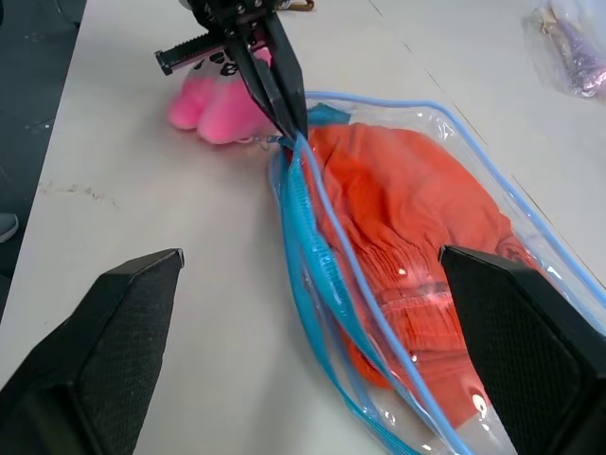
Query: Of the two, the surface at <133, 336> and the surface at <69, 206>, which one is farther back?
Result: the surface at <69, 206>
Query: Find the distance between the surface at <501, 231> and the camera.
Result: 0.246 m
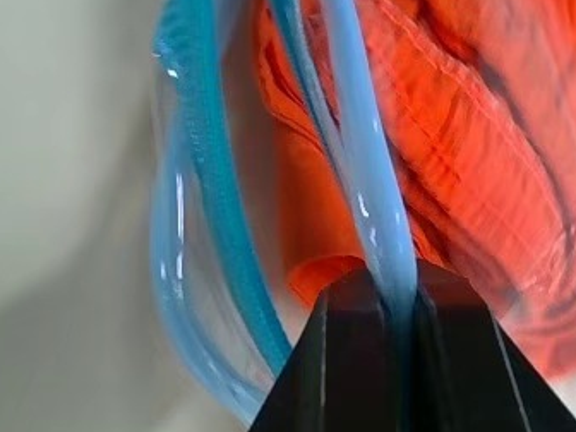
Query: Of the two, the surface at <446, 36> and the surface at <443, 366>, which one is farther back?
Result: the surface at <446, 36>
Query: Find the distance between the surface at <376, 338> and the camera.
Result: 0.072 m
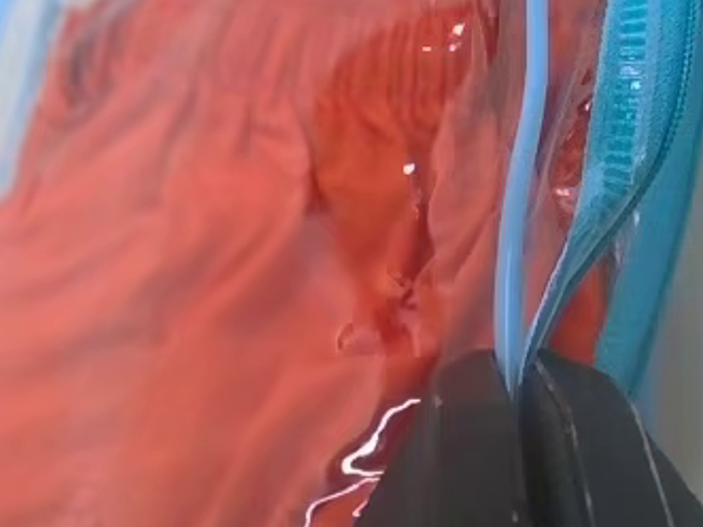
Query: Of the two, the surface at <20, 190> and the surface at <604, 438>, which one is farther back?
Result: the surface at <20, 190>
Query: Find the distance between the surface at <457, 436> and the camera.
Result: 0.069 m
